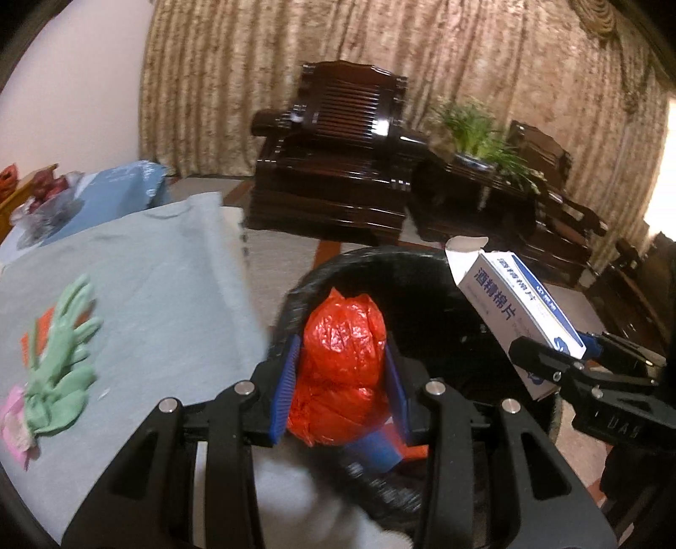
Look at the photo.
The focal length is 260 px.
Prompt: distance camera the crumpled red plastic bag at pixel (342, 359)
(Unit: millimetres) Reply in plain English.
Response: Looks like 97 millimetres.

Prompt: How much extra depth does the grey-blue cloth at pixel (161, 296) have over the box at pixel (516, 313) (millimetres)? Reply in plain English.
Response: My estimate is 129 millimetres.

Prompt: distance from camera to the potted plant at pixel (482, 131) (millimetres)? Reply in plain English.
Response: It's about 1218 millimetres away.

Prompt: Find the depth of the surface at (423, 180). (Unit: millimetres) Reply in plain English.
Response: Approximately 1604 millimetres.

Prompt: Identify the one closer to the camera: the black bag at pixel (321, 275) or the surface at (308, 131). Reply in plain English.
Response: The black bag at pixel (321, 275) sits closer.

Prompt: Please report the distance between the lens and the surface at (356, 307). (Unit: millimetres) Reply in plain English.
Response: Roughly 114 millimetres.

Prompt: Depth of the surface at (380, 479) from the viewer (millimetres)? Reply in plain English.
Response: Around 137 millimetres.

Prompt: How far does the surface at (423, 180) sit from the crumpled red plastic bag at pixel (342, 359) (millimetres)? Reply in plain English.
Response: About 1744 millimetres.

